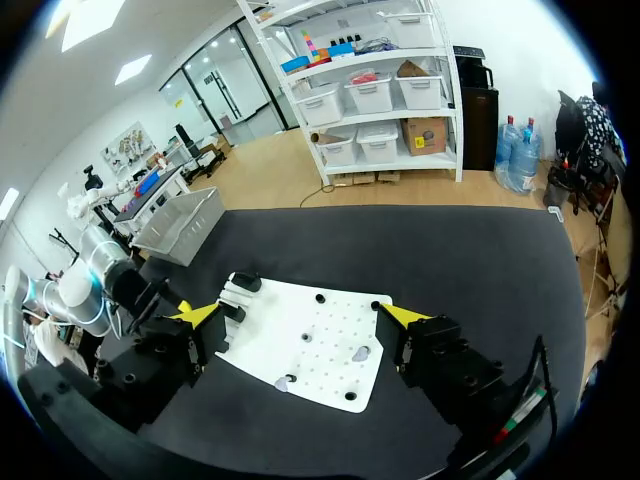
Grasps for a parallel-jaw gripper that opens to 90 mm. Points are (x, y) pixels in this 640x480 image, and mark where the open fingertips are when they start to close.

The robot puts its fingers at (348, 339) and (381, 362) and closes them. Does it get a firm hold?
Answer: Yes

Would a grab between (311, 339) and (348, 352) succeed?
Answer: No

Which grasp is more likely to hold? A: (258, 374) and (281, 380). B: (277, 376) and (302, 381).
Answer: B

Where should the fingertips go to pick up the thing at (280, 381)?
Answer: [[282, 399], [293, 365]]

